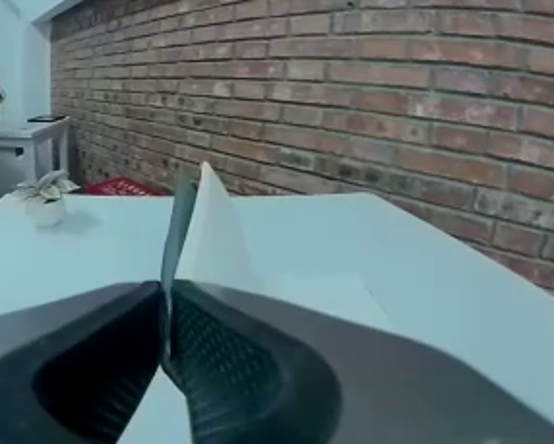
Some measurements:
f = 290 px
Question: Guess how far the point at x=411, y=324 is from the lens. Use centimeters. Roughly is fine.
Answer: 32 centimeters.

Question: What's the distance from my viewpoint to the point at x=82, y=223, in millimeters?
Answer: 380 millimeters.

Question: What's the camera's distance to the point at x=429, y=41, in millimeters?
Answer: 559 millimeters.

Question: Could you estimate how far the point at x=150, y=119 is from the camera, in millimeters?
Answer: 1016 millimeters.

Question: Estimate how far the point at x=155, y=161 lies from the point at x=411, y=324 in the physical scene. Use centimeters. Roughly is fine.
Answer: 102 centimeters.

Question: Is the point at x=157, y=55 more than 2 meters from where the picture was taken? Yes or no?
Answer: No.

